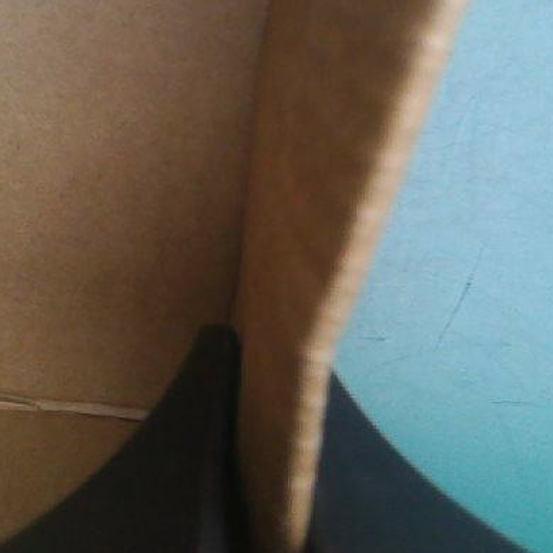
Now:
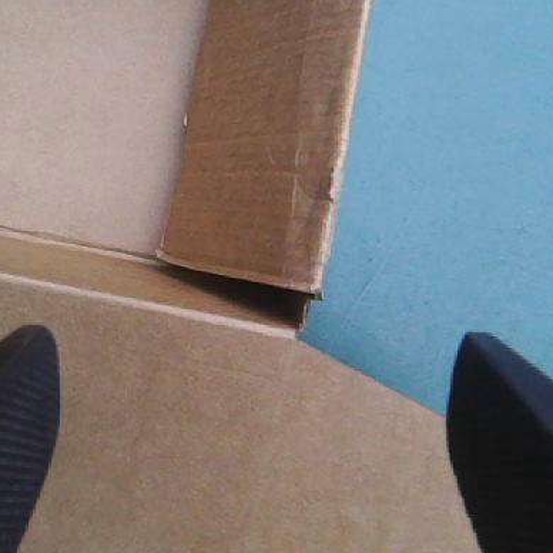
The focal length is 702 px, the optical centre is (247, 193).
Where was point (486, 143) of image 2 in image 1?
out of view
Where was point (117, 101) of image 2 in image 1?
out of view
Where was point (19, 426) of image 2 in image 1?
on the gripper
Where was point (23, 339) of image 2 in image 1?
on the gripper
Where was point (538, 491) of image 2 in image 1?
on the gripper
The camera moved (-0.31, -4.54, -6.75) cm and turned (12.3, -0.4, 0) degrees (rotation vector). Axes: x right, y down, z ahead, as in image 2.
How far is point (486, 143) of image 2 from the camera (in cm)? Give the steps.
Match in image 1: out of view, so can't triangulate
Depth by eye ≈ 32.9 cm
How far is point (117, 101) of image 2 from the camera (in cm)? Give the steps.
Match in image 1: out of view, so can't triangulate
Depth by eye ≈ 32.2 cm
